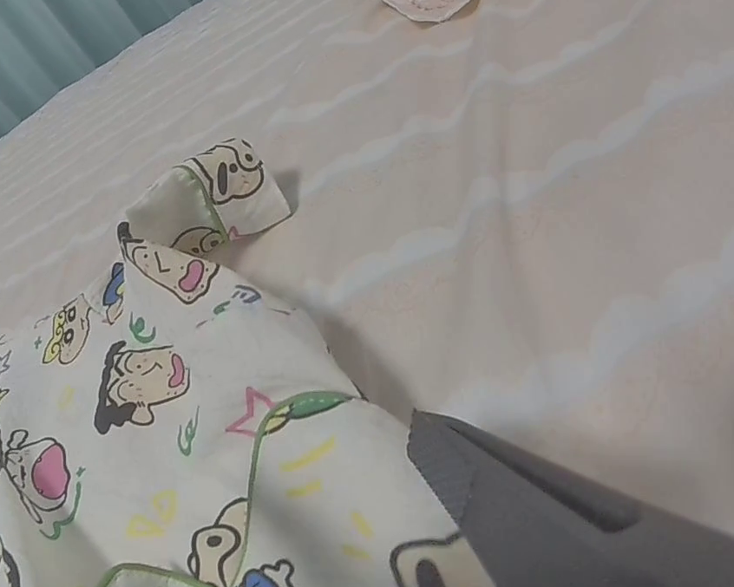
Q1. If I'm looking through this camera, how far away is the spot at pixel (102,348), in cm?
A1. ~20 cm

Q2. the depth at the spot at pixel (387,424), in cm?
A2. ~13 cm

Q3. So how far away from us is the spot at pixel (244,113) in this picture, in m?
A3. ~0.34 m

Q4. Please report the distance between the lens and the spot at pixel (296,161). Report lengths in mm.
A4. ~265 mm

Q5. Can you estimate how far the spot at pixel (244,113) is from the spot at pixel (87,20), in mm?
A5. ~1282 mm

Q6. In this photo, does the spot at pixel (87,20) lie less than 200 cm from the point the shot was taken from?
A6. Yes

